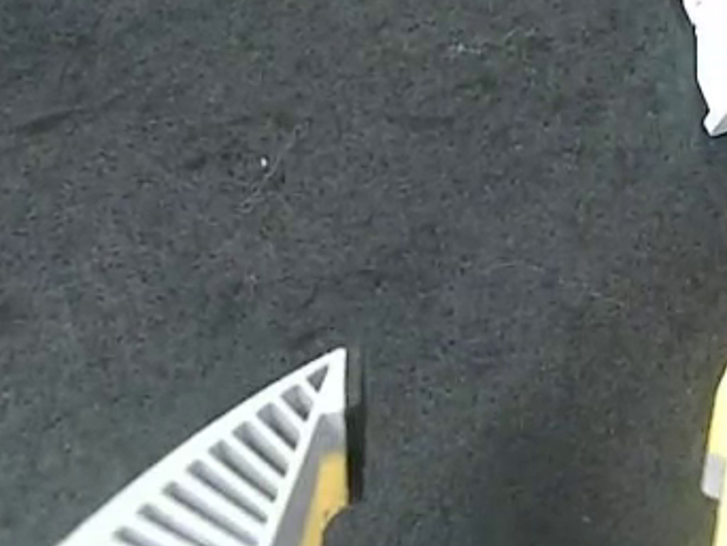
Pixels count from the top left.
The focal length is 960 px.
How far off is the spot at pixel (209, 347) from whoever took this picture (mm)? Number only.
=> 190
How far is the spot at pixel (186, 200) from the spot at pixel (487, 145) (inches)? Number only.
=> 2.5
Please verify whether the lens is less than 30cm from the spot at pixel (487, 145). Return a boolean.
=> True
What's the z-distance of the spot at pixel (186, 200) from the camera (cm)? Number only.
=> 19.7
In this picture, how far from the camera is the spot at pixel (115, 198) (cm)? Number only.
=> 19.7
